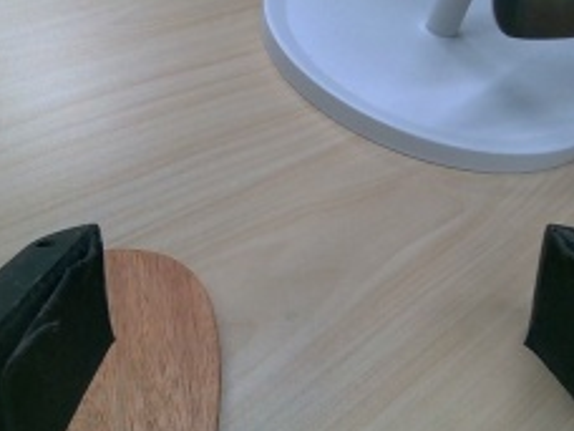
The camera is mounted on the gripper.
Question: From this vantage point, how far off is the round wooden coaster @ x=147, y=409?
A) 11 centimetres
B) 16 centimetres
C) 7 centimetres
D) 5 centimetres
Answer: B) 16 centimetres

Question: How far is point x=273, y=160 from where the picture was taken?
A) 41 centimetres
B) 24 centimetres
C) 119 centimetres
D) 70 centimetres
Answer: B) 24 centimetres

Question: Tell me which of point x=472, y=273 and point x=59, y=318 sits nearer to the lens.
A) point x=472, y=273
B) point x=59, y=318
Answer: B) point x=59, y=318

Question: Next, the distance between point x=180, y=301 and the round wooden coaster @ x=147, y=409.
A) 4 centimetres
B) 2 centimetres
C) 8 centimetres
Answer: A) 4 centimetres

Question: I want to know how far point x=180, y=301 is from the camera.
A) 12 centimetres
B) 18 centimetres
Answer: B) 18 centimetres

